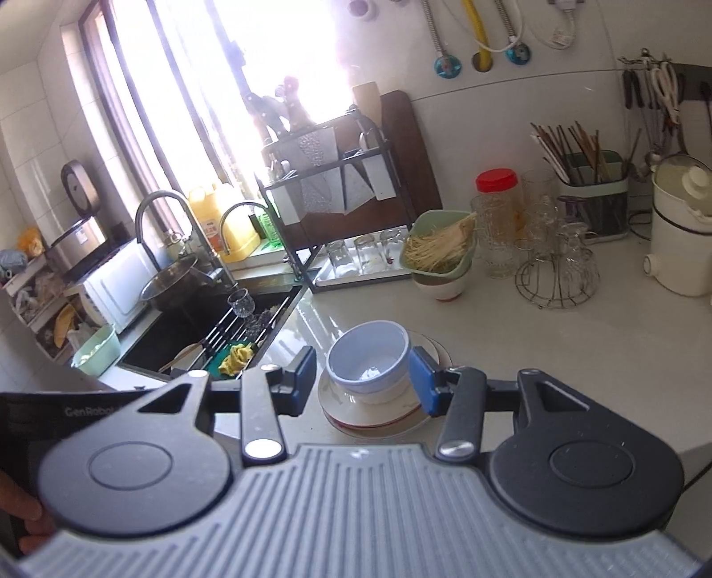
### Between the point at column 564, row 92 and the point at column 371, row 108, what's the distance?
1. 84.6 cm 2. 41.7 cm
2.

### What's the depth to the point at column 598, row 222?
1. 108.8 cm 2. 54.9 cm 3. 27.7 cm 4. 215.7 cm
2.

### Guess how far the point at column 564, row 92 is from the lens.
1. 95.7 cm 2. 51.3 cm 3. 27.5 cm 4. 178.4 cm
2.

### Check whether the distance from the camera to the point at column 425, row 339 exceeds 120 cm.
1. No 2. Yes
1.

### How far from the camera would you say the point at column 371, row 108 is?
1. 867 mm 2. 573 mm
2.

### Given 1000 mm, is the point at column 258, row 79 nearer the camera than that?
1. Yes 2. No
1.

